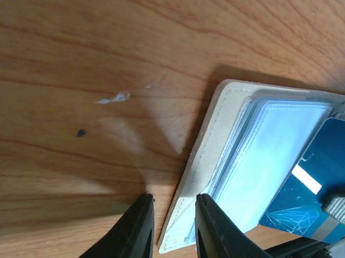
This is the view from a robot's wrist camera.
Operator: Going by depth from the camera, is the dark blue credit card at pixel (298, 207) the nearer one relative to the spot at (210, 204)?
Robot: no
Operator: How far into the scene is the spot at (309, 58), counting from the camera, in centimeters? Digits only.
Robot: 9.7
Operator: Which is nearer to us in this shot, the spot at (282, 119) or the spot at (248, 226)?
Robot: spot at (282, 119)
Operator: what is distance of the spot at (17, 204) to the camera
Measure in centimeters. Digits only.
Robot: 6.7
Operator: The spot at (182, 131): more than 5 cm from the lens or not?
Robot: yes
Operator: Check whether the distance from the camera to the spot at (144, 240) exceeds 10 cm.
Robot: no
